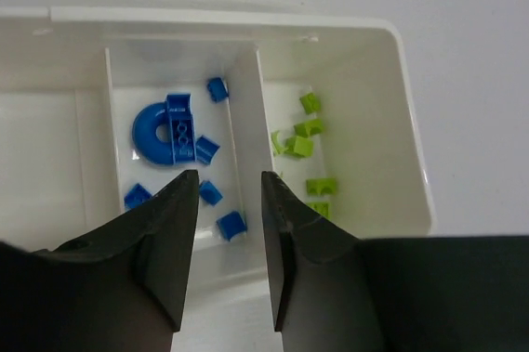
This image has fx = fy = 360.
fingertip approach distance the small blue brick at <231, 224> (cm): 3.4
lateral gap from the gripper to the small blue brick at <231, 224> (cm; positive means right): -0.7
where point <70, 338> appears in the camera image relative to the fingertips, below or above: below
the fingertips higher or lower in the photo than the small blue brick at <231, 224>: higher
